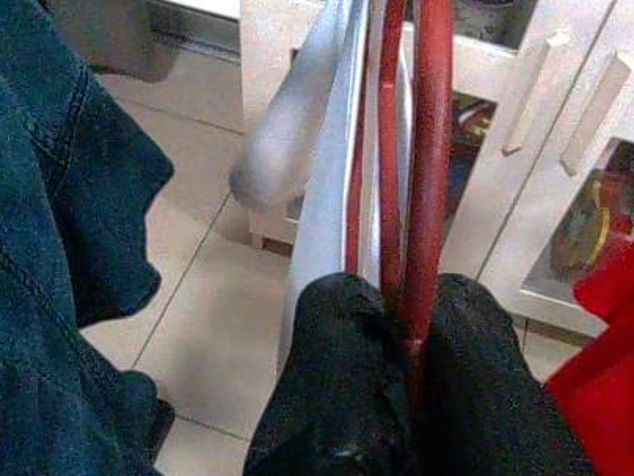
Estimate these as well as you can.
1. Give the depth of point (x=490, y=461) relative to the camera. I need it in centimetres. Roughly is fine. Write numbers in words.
Six centimetres.
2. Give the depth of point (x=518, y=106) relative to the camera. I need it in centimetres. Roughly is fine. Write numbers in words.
Sixty-four centimetres.
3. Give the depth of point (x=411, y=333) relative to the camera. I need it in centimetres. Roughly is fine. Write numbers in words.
Eight centimetres.
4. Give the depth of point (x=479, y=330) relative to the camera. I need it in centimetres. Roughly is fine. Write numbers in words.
Eight centimetres.
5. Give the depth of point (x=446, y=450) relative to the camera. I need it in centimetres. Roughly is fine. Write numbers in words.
Seven centimetres.
